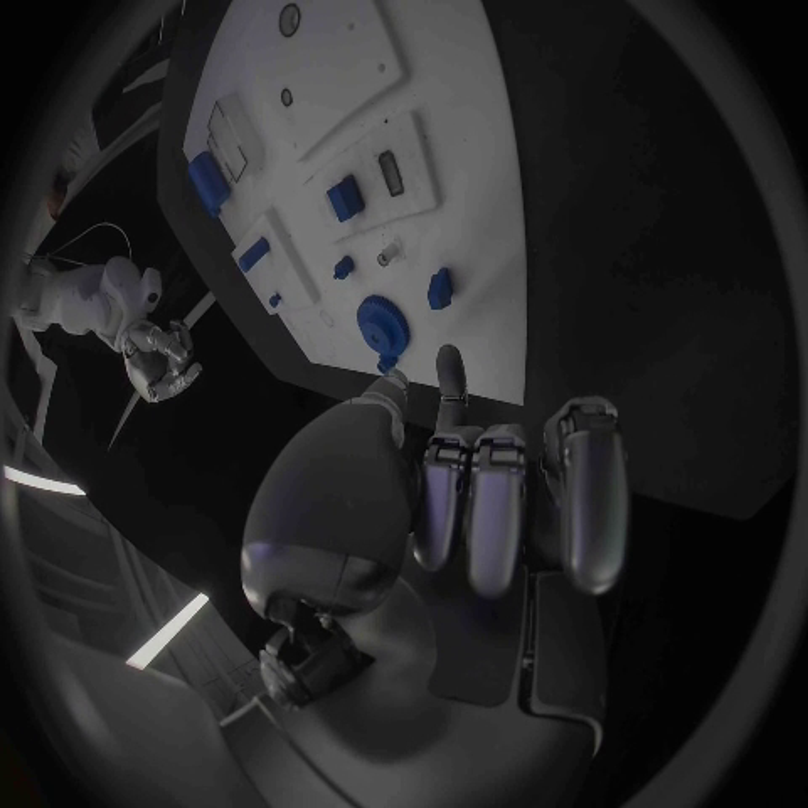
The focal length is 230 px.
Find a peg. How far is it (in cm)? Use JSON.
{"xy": [440, 292], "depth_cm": 15.2}
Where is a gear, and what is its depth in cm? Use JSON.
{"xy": [382, 322], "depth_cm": 21.8}
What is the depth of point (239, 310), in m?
0.457
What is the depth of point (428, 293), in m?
0.155
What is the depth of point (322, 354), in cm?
36.6
